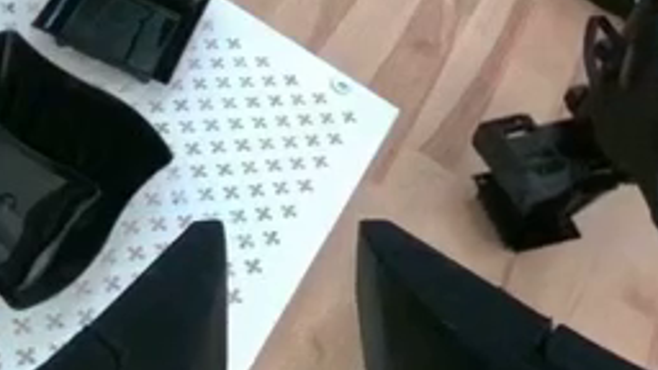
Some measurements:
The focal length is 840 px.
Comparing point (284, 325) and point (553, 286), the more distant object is point (553, 286).
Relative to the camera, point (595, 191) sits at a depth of 542 mm.
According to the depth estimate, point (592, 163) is 528 mm from the camera.
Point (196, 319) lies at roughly 77 mm from the camera.
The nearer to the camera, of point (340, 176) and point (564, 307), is point (340, 176).
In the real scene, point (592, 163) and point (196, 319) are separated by 483 mm, point to point.
